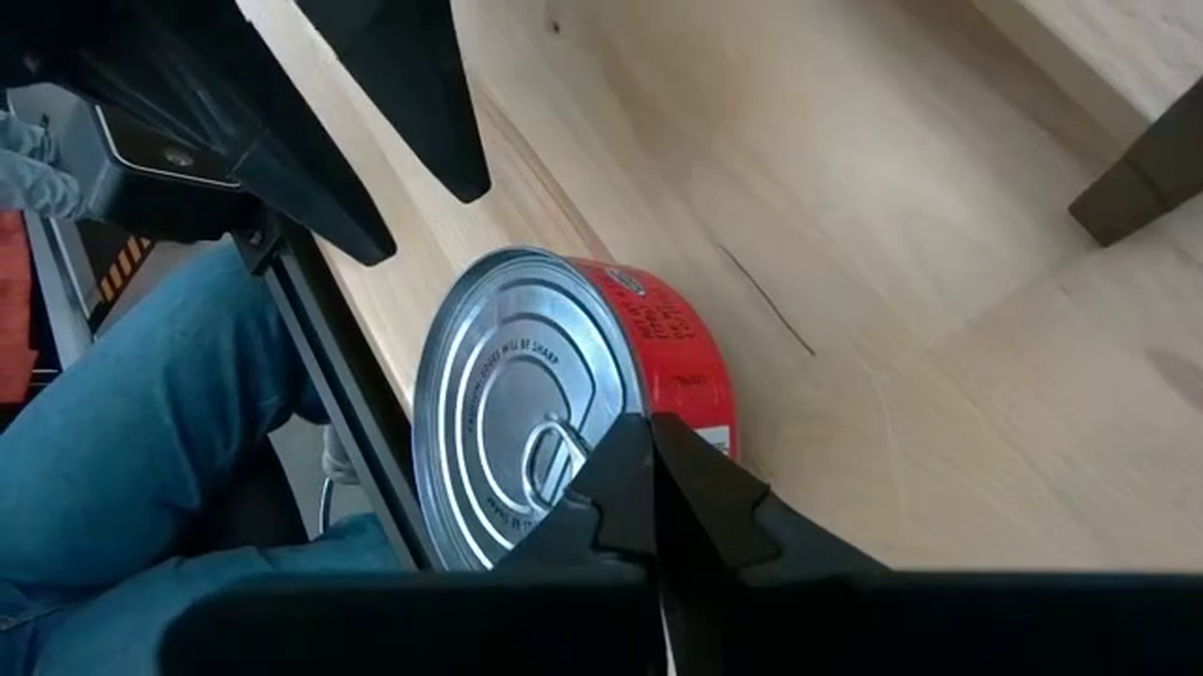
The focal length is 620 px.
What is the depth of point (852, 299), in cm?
15.0
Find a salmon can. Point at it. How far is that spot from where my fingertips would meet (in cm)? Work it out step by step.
Where the fingertips would meet: at (662, 445), depth ≈ 10.9 cm
Salmon can: at (570, 344), depth ≈ 12.9 cm
Forward = object depth - fingertip depth = 12.9 - 10.9 = 2.0 cm
Right of the fingertips ≈ -1.7 cm
Down from the fingertips ≈ -1.8 cm
Distance = √(forward² + right² + down²) = √(2.0² + (-1.7)² + (-1.8)²) = 3.2 cm
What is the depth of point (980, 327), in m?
0.137
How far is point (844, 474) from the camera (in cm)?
15.1
